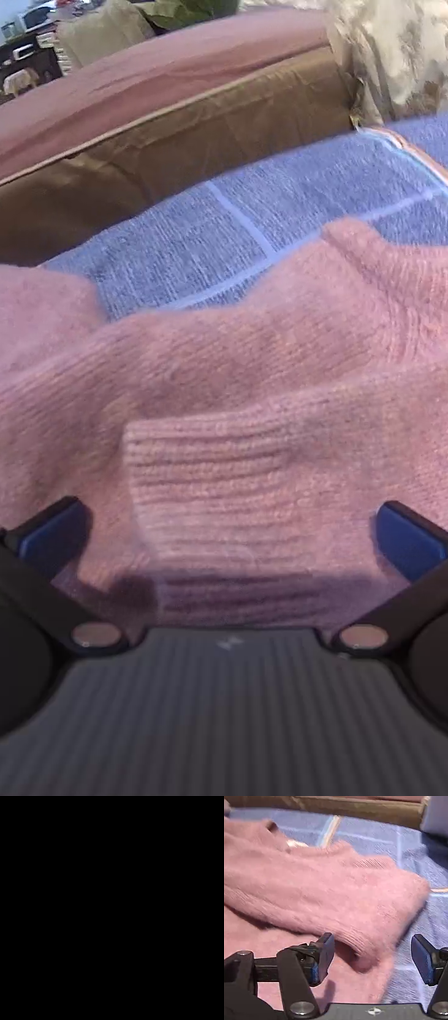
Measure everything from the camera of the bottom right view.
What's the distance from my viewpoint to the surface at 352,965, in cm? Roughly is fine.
23
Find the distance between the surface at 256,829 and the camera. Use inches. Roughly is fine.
17
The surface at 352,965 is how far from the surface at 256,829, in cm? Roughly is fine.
34
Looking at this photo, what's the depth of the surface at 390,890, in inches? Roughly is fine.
12
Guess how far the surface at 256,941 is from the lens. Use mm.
255
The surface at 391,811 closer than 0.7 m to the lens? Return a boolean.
False
